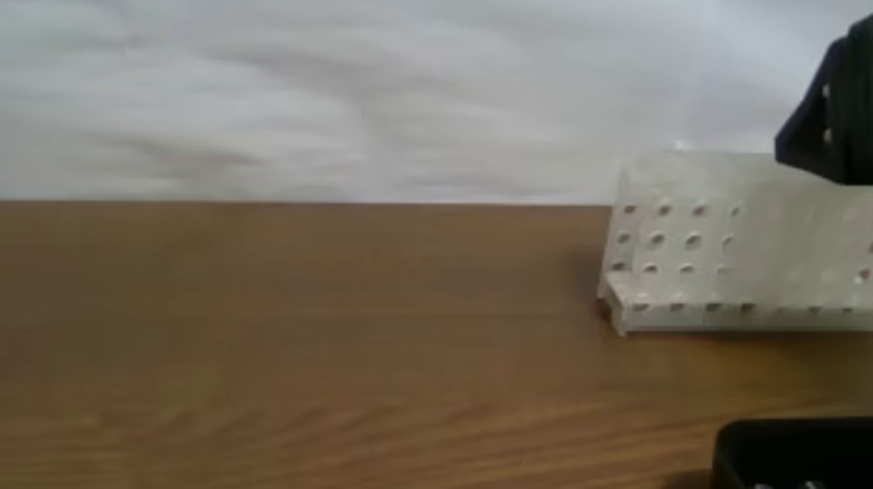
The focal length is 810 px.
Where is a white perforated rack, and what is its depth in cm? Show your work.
Location: (751, 247)
Edges: (772, 161), (772, 329)
Apparent size = 329 - 161 = 168 px
Real size ~ 10.2 cm
Depth = focal length * real size / apparent size = 810 * 10.2 / 168 = 49.2 cm
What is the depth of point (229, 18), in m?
0.543
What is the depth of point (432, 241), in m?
0.571
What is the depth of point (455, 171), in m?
0.621
